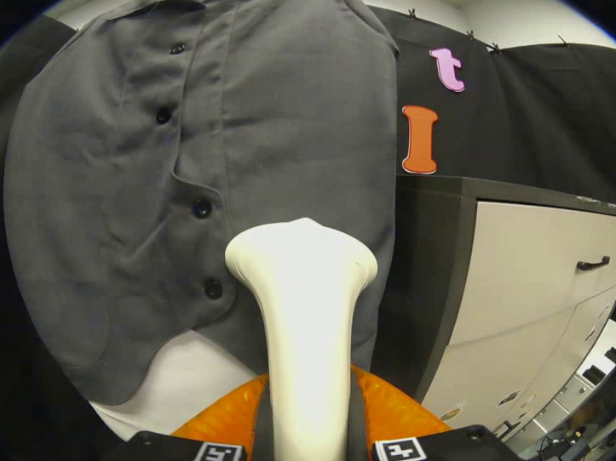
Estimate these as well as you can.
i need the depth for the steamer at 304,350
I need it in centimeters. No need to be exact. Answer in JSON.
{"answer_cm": 11}

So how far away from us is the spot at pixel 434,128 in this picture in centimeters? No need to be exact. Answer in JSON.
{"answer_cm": 101}

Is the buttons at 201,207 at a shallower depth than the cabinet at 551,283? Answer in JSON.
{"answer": true}

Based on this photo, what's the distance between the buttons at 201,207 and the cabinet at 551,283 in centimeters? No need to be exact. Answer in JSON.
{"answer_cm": 41}

